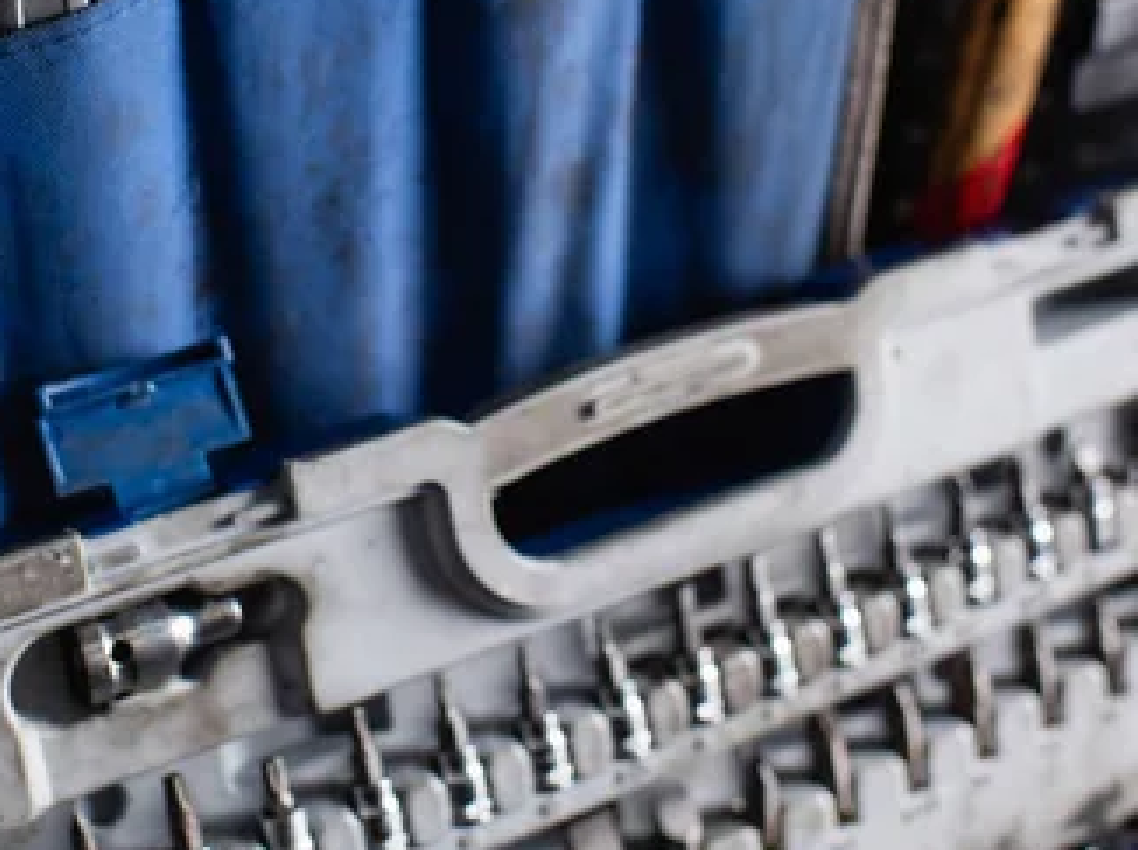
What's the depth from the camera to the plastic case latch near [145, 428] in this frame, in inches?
The plastic case latch near [145, 428] has a depth from the camera of 27.0 in.

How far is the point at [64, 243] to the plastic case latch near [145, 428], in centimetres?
In the real scene, the point at [64, 243] and the plastic case latch near [145, 428] are separated by 4.4 cm, point to point.

